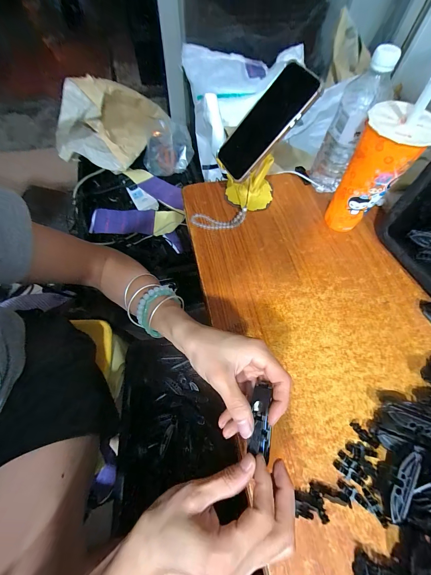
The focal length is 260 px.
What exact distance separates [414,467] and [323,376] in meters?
0.124

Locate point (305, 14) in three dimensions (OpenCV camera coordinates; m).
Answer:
(0.326, -0.992, 0.942)

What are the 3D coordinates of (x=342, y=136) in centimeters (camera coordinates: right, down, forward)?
(20.5, -24.4, 41.9)

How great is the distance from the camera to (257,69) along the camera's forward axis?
86.8 centimetres

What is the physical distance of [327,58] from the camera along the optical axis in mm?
1020

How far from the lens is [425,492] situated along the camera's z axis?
0.273 meters

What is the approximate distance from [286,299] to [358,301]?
114 millimetres

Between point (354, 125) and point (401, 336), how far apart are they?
1.072 feet

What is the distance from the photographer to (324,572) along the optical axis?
10.25 inches

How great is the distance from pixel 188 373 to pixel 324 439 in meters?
0.468

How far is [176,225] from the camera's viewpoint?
84.3 cm

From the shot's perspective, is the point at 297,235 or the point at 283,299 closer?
the point at 283,299

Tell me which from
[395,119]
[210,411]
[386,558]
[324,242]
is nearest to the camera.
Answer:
[386,558]

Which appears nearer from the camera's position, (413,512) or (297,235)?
(413,512)

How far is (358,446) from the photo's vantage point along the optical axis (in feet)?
1.019

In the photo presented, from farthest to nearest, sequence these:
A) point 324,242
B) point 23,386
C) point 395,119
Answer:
point 324,242 → point 23,386 → point 395,119

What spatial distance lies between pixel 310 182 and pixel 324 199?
44mm

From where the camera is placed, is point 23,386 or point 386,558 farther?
point 23,386

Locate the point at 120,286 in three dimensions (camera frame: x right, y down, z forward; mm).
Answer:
(-128, -1, 349)

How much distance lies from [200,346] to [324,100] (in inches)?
40.83

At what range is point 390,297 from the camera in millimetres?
409

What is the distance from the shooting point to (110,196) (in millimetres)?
938

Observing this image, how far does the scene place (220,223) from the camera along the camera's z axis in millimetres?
461
